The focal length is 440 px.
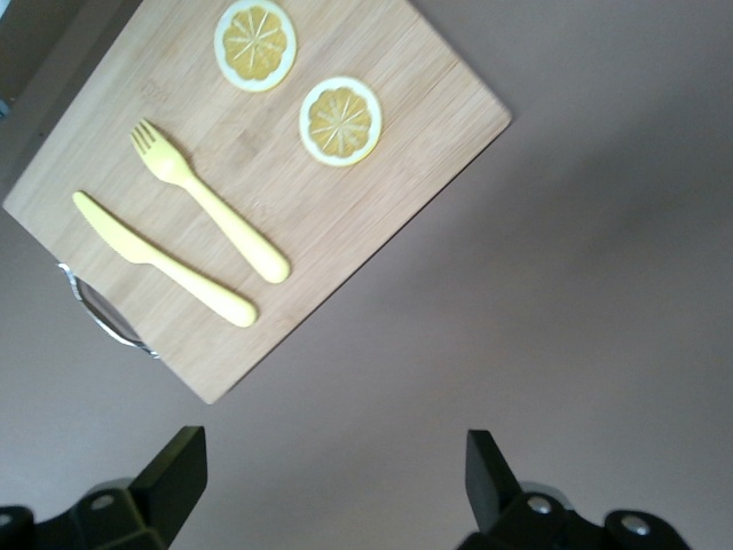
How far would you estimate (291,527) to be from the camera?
41.3cm

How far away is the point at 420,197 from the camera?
31.6cm

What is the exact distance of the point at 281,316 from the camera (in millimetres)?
349

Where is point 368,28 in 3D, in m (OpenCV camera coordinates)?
(-0.001, -0.166, 0.294)

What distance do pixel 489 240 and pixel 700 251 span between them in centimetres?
14.7

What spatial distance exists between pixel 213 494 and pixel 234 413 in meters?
0.092

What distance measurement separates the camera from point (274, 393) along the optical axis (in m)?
0.382

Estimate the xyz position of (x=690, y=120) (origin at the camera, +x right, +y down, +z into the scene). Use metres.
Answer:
(0.215, -0.105, 0.294)

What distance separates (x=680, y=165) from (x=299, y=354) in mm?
314

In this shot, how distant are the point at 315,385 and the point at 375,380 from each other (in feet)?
0.168

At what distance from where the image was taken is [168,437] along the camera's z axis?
0.407 metres

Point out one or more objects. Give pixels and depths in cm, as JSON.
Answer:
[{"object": "wooden board", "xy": [253, 195], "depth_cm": 32.9}]

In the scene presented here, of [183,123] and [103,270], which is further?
[103,270]

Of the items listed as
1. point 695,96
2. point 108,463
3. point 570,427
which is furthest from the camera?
point 108,463

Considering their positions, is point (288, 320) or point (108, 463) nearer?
point (288, 320)

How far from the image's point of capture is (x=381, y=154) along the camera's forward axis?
12.26 inches

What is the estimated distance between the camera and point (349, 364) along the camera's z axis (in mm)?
367

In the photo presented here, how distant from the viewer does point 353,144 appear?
1.018ft
